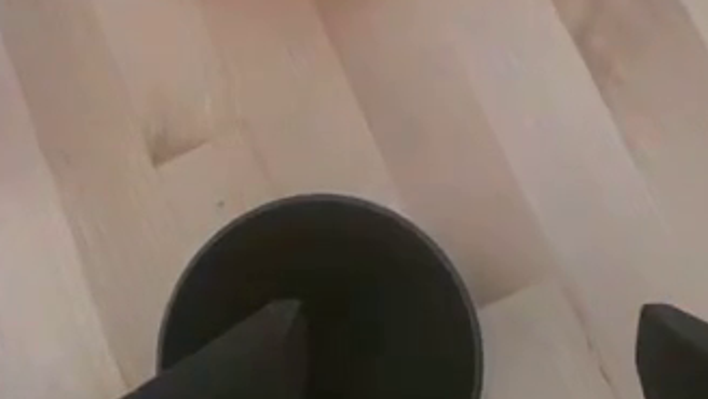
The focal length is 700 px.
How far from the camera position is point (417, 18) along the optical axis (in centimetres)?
29.9

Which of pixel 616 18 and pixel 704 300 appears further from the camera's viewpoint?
pixel 616 18

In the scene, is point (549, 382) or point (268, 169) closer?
point (549, 382)

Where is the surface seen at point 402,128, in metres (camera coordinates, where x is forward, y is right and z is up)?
(0.292, 0.021, 0.029)

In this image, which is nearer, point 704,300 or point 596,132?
point 704,300

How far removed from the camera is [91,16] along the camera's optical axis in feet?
1.09

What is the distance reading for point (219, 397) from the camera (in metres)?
0.07

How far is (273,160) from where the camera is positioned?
0.991 feet

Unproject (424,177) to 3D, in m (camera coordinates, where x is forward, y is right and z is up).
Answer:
(0.286, 0.029, 0.009)

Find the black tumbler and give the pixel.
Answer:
(322, 359)

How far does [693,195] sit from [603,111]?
48 mm

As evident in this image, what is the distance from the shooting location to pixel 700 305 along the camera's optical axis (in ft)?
0.83

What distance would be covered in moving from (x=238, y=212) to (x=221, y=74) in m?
0.06

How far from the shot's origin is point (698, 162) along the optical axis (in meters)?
0.26

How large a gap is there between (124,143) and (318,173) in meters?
0.09

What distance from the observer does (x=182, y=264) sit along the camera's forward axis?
0.995ft

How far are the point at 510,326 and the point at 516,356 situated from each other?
12 millimetres

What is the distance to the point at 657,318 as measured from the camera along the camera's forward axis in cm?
9.7
